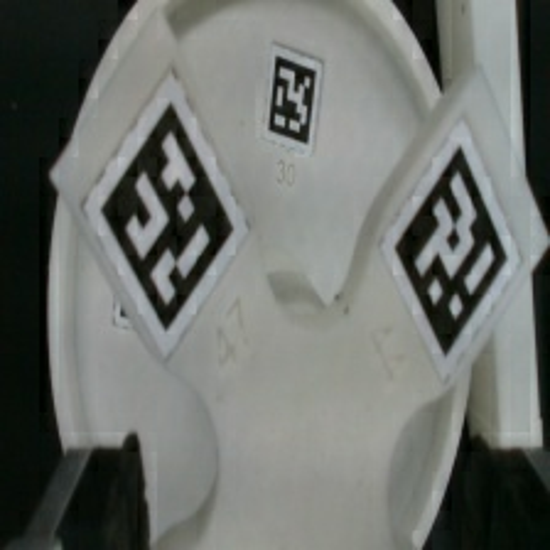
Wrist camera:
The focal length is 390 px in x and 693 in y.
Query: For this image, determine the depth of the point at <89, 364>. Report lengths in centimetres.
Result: Roughly 18.5 centimeters from the viewpoint.
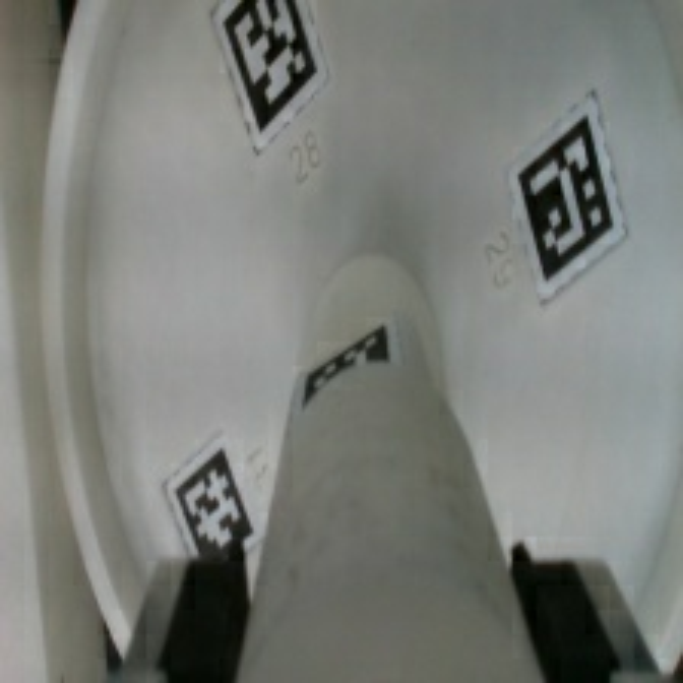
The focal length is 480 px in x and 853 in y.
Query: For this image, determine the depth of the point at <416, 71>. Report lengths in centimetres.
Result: Roughly 13.9 centimeters from the viewpoint.
